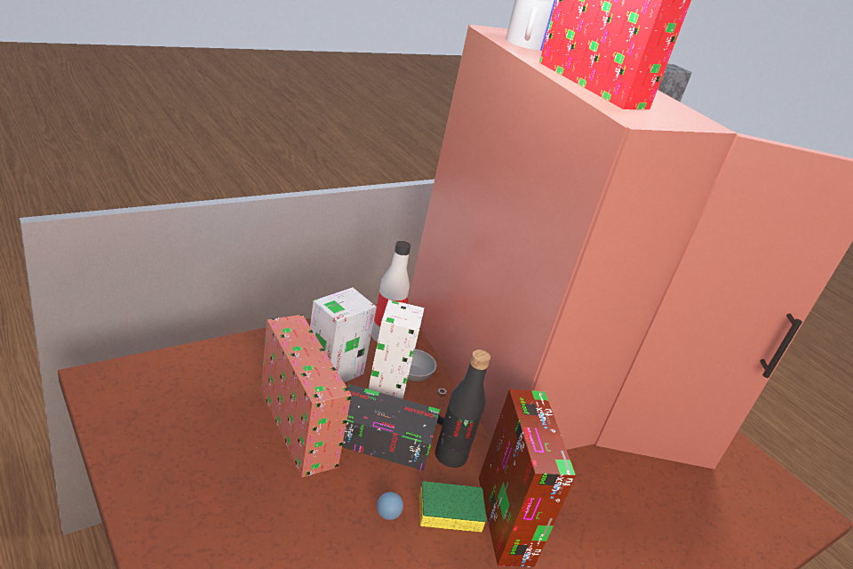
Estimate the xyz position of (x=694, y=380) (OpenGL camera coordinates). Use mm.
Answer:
(479, -171, -1227)

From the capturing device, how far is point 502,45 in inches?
46.46

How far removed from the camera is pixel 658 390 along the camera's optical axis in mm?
1245

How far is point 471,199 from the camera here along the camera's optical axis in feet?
4.258

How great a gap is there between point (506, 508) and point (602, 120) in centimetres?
59.0

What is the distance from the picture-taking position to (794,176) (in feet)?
3.335

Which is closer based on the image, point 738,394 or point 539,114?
point 539,114

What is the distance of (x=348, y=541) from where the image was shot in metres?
1.044

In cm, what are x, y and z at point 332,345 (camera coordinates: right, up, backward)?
(-17.1, -11.1, -125.4)

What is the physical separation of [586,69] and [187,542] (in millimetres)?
912

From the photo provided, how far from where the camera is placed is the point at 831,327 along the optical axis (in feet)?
11.195

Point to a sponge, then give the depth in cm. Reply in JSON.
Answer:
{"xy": [451, 507], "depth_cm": 109.8}

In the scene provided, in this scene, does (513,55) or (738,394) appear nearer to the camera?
(513,55)

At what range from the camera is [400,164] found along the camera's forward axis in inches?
160.34

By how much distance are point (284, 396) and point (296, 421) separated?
5.8cm

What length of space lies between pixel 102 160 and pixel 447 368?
8.744 ft

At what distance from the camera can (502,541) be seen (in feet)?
3.437

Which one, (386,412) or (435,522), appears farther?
(386,412)
